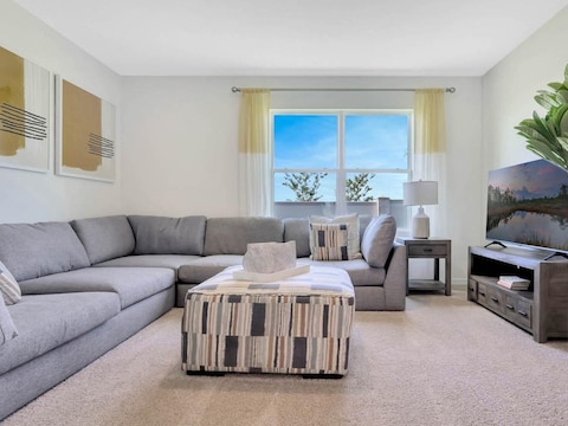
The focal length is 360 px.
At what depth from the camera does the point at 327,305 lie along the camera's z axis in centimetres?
186

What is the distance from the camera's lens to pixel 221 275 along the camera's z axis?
235 centimetres

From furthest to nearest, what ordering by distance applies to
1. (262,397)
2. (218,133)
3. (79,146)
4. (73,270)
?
(218,133) > (79,146) > (73,270) > (262,397)

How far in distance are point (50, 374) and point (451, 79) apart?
442cm

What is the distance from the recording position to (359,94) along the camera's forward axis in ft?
13.5

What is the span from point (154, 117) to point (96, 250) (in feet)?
5.80

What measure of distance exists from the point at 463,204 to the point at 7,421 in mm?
4174

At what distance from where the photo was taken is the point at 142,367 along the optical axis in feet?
6.77

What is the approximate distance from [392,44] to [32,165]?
3.24m

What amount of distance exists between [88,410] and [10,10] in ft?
9.44

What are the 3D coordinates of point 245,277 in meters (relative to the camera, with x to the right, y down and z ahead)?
(-0.22, 0.38, 2.16)

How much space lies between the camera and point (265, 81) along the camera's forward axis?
4177 millimetres

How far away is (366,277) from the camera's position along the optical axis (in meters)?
3.08

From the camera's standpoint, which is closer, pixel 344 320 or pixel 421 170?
pixel 344 320

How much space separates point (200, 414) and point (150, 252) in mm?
2588

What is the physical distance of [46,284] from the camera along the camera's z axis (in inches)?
94.4

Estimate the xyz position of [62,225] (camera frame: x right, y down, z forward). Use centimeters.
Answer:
(-179, 10, 306)

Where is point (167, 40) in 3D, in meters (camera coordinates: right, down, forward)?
(-1.06, -1.59, 3.39)

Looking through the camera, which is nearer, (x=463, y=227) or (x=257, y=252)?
(x=257, y=252)

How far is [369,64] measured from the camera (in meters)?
3.77

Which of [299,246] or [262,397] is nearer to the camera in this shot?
[262,397]

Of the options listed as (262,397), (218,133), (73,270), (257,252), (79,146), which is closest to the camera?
(262,397)

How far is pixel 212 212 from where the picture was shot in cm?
427
